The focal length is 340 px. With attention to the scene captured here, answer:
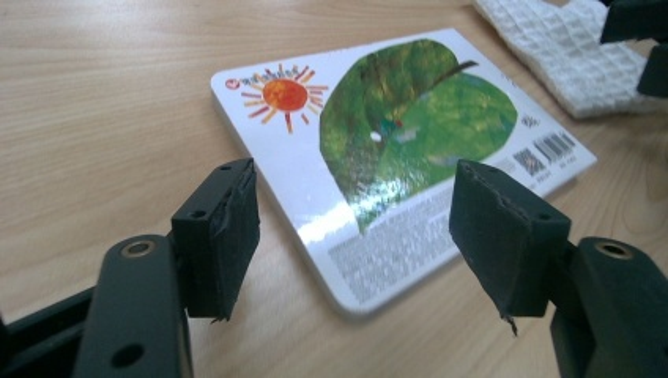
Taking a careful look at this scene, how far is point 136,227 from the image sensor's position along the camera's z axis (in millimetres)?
124

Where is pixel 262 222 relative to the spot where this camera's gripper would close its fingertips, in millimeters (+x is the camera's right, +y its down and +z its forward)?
(-34, 18, 31)

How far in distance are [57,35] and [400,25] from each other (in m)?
0.213

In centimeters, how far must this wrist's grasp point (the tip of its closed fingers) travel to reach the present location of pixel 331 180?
3.5

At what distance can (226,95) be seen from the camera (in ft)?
0.513

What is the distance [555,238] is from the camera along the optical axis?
0.068 m

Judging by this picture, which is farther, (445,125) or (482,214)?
(445,125)

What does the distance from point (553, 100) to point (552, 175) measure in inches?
4.30

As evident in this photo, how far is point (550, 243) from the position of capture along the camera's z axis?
6.9 cm

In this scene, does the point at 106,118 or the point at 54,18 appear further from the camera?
the point at 54,18

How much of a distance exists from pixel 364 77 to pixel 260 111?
6.4 centimetres

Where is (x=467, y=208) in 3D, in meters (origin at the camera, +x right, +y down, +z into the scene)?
(0.036, 0.005, 0.092)

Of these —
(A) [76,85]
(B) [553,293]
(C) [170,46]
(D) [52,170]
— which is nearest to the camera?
(B) [553,293]

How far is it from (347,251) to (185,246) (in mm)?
71

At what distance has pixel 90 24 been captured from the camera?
175mm

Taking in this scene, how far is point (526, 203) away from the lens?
2.90 inches

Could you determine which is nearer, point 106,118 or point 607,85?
point 106,118

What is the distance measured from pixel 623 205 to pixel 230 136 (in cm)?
23.0

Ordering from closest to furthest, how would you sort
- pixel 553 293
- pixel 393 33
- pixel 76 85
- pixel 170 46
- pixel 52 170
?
pixel 553 293 → pixel 52 170 → pixel 76 85 → pixel 170 46 → pixel 393 33

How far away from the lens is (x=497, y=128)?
0.624 ft

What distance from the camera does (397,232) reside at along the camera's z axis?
13.5 centimetres

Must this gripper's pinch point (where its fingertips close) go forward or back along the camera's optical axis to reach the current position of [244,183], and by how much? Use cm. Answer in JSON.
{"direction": "back", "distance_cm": 2.6}

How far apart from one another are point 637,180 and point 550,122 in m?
0.080

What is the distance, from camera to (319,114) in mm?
162

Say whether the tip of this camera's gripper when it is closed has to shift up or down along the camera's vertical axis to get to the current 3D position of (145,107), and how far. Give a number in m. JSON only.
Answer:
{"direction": "up", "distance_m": 0.032}

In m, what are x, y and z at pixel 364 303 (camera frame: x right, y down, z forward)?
(0.011, 0.039, 0.118)

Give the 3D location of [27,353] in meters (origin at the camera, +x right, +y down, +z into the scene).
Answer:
(-0.048, 0.026, 0.053)
